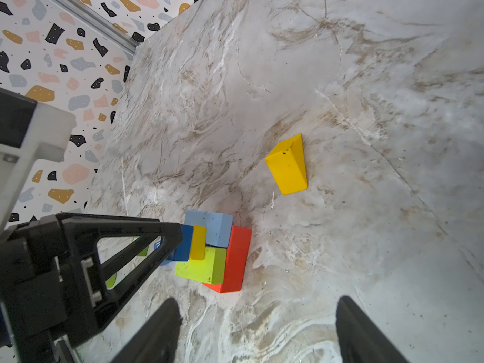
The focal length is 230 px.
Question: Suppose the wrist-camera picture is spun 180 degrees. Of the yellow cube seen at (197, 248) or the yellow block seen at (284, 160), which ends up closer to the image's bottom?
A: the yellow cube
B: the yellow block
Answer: B

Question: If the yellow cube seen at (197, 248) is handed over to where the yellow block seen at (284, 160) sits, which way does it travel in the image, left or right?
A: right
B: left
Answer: A

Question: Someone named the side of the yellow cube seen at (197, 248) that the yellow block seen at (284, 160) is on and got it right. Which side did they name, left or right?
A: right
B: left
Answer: A

